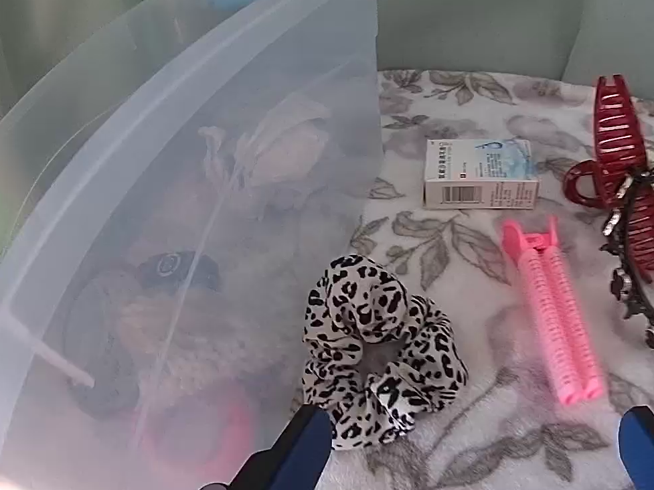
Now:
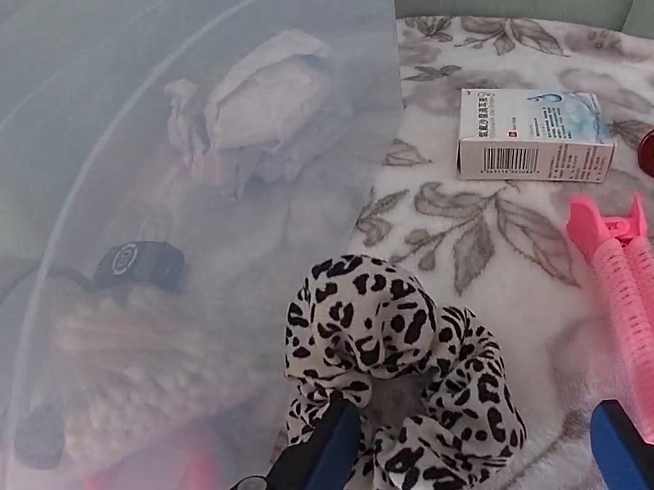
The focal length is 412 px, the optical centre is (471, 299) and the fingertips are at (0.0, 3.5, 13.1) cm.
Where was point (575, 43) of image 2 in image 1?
[522, 92]
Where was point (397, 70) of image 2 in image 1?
[378, 125]
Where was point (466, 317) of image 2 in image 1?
[428, 304]
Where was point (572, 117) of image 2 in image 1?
[508, 161]
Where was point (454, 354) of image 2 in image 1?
[419, 324]
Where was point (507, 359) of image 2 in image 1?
[456, 330]
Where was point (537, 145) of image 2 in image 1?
[480, 183]
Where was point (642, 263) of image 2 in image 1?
[552, 264]
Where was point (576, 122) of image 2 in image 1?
[510, 164]
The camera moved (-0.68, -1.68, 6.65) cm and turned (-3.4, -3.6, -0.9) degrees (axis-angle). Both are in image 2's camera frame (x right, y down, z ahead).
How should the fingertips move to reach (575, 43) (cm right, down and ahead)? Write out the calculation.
Match in image 1: (522, 92)
Lens distortion: too large to triangulate
Depth ≈ 25.1 cm
Right of the camera ≈ 7.5 cm
Down from the camera ≈ -18.7 cm
Offset = (right, down, depth) − fingertips = (7.5, -18.7, 25.1) − (0.0, 3.5, 13.1) = (7.5, -22.2, 12.0) cm
Would the fingertips close on that exact spot? no
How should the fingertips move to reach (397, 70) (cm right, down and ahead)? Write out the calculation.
Match in image 1: (378, 125)
Lens distortion: too large to triangulate
Depth ≈ 18.5 cm
Right of the camera ≈ -3.8 cm
Down from the camera ≈ -11.7 cm
Offset = (right, down, depth) − fingertips = (-3.8, -11.7, 18.5) − (0.0, 3.5, 13.1) = (-3.8, -15.2, 5.4) cm
Would the fingertips close on that exact spot? no
